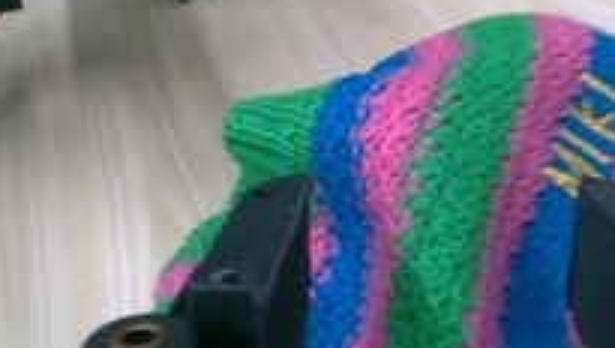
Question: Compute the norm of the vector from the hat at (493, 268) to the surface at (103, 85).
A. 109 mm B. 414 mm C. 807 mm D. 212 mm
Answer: D

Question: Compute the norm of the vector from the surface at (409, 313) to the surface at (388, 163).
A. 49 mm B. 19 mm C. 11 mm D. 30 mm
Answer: D

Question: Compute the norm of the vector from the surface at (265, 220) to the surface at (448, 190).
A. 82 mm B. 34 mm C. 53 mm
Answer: C

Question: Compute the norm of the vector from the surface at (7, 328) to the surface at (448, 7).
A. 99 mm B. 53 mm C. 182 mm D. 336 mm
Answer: C

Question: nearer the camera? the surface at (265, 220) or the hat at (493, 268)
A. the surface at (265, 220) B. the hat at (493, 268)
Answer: A

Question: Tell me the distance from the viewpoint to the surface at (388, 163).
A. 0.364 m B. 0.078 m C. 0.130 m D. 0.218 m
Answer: C

